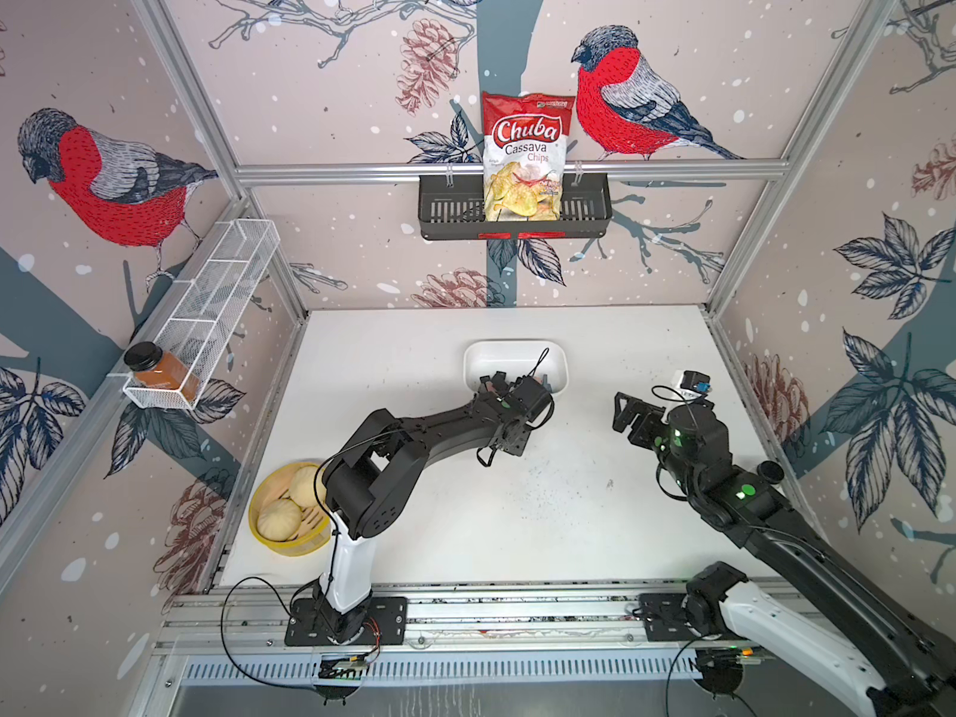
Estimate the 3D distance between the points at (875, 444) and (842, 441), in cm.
7.4
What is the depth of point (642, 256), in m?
1.181
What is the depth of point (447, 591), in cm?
79.0
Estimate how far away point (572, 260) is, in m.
1.182
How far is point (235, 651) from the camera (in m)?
0.727
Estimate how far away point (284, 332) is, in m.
1.227
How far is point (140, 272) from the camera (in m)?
0.722
